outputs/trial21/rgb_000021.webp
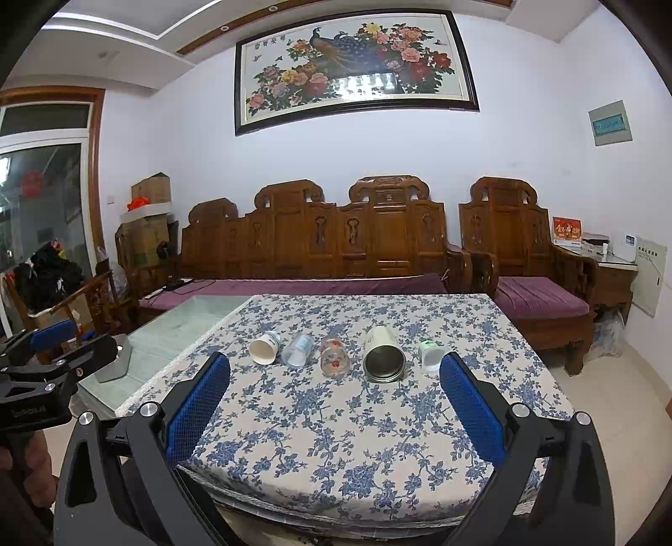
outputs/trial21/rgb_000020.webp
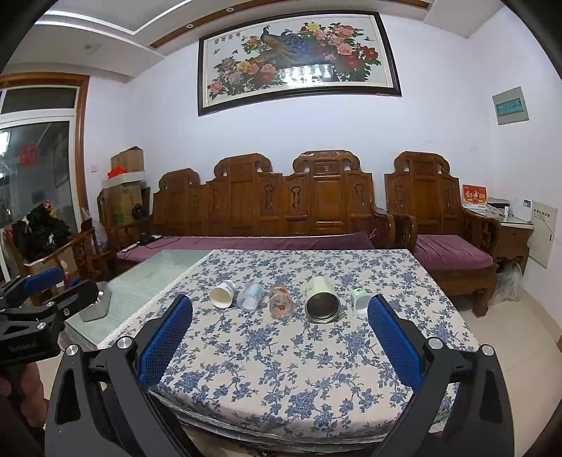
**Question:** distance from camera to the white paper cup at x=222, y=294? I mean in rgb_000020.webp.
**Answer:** 0.61 meters

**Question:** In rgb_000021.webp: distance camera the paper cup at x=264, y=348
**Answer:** 0.61 meters

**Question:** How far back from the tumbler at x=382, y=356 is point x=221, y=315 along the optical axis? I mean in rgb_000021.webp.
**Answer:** 0.40 meters

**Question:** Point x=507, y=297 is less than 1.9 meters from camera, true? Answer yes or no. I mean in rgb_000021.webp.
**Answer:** yes

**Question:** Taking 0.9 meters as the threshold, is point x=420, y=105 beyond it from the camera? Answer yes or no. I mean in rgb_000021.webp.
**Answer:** yes

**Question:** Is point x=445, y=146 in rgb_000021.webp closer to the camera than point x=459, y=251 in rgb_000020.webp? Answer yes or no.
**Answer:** no

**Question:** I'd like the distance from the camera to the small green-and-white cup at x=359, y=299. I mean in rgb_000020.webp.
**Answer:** 0.52 meters

